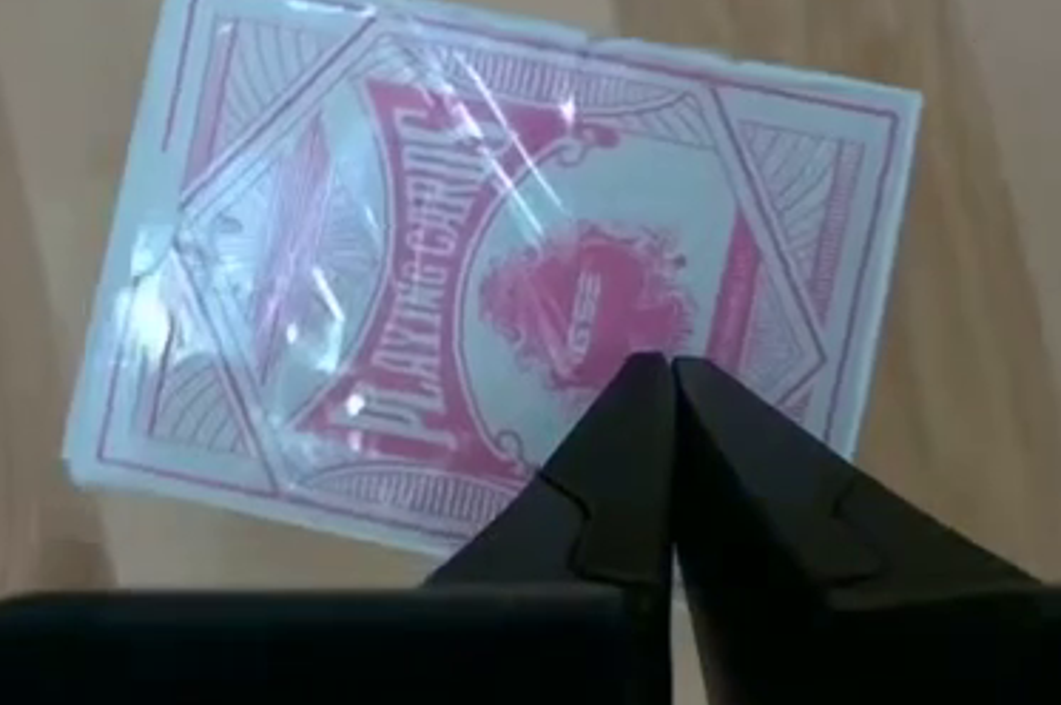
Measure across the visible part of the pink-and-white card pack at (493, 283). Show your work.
Physical size: about 6.2 cm
Endpoints: (440, 549), (545, 24)
Size in the image = sqrt((545 - 440)^2 + (549 - 24)^2) = 535 px
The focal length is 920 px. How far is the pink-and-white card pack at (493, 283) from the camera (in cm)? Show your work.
Depth = focal length * physical size / size in the image = 920 * 6.2 / 535 = 10.7 cm
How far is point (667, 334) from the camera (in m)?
0.106
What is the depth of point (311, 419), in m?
0.105
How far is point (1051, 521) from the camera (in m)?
0.120
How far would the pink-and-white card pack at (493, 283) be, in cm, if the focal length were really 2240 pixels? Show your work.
Depth = focal length * physical size / size in the image = 2240 * 6.2 / 535 = 26.0 cm
